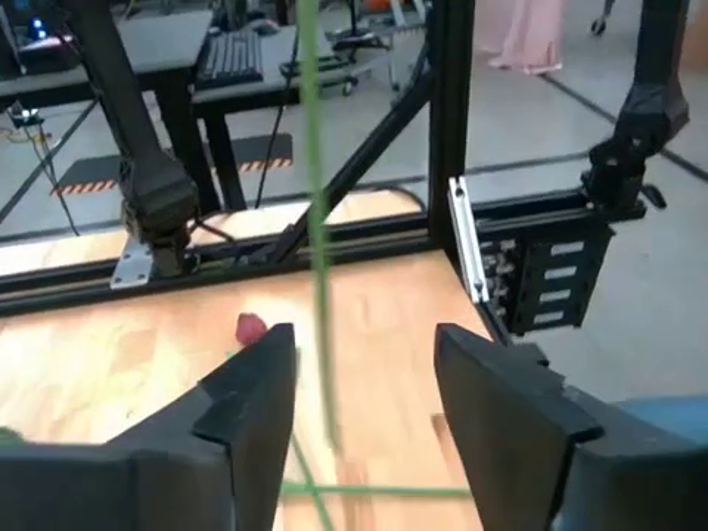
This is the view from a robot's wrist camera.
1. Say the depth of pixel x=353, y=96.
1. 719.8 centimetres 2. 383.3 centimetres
2
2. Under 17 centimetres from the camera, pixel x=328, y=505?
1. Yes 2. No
2
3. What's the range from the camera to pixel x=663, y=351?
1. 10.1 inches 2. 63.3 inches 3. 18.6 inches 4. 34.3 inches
2
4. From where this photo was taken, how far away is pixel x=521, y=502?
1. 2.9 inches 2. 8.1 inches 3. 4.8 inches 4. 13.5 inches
1
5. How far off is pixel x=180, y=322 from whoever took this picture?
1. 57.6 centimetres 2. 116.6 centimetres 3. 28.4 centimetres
1
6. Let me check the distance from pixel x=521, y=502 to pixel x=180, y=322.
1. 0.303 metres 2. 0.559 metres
2
